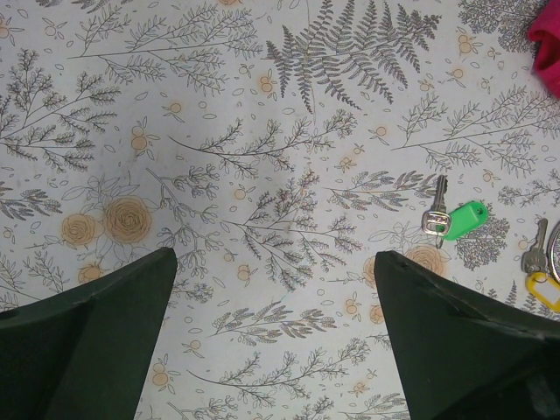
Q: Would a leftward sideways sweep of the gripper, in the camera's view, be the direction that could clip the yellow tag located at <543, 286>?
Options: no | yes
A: no
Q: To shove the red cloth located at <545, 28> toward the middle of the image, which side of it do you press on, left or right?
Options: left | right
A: right
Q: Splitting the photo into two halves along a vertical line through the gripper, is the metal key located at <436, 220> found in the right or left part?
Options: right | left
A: right
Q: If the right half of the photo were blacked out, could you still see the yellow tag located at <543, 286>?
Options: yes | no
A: no
